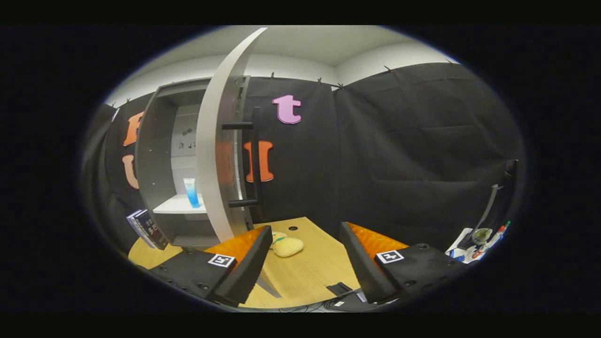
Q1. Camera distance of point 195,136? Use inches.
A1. Its depth is about 12.9 in.

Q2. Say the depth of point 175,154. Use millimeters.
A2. 303 mm, roughly.

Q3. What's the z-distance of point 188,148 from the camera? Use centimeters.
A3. 32.2 cm.

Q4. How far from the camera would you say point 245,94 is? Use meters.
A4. I'd say 0.280 m.

